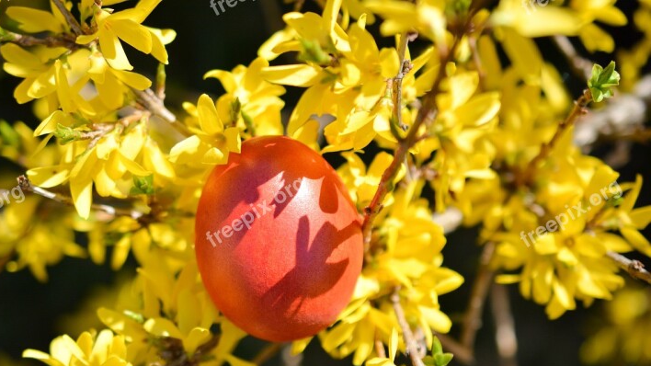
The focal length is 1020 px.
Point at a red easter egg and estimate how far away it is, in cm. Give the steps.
Pixel: (279, 239)
Edge pixels: (264, 136), (291, 338)
Size in the image = √((291 − 264)² + (338 − 136)²) = 204 px
True size ≈ 5.6 cm
Distance from the camera = focal length × true size ÷ size in the image = 1020 × 5.6 ÷ 204 = 28.0 cm
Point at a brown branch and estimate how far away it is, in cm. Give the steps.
Pixel: (408, 137)
Edge pixels: (364, 247), (471, 10)
Size in the image = √((471 − 364)² + (247 − 10)²) = 260 px
True size ≈ 6.5 cm
Distance from the camera = focal length × true size ÷ size in the image = 1020 × 6.5 ÷ 260 = 25.5 cm
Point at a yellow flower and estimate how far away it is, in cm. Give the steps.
Pixel: (250, 97)
Edge pixels: (222, 70), (279, 133)
Size in the image = √((279 − 222)² + (133 − 70)²) = 85 px
True size ≈ 2.5 cm
Distance from the camera = focal length × true size ÷ size in the image = 1020 × 2.5 ÷ 85 = 30.0 cm
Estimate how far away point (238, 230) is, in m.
0.278
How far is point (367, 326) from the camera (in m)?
0.306
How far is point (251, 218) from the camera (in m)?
0.277
